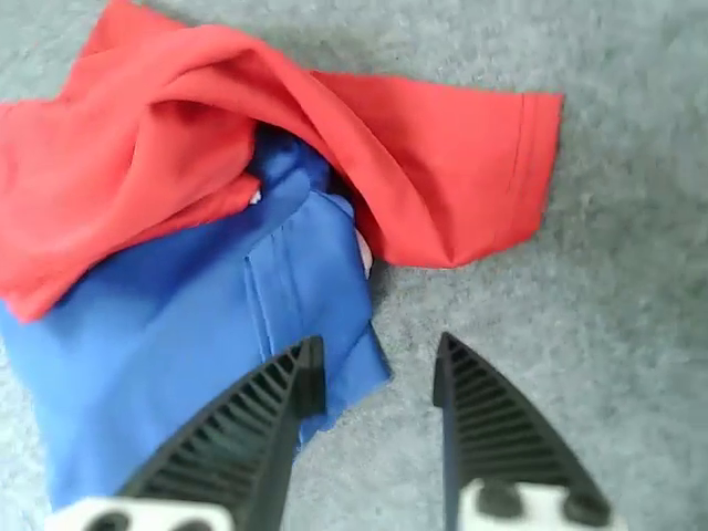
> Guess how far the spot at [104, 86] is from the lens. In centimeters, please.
approximately 22 cm
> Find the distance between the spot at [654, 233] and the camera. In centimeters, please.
approximately 24 cm
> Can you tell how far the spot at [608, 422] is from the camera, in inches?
approximately 9 in
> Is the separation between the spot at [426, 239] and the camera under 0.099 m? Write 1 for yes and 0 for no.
0
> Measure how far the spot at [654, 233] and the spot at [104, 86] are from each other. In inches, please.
approximately 10 in
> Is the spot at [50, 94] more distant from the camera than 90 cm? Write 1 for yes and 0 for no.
0
